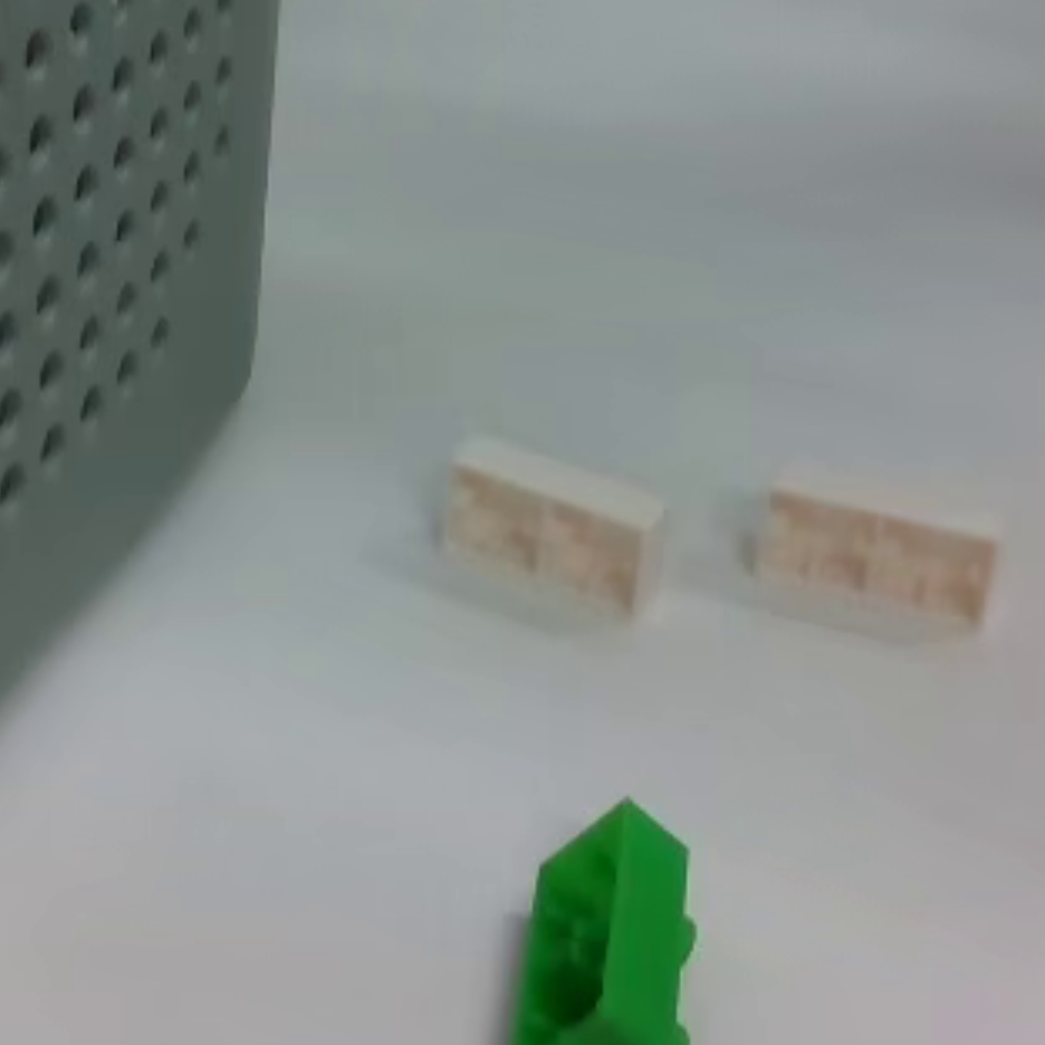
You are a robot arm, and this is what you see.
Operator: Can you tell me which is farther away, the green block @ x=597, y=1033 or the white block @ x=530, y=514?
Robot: white block
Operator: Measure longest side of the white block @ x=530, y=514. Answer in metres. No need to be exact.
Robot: 0.03
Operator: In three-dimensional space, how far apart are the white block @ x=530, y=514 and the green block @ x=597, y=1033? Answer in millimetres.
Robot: 98
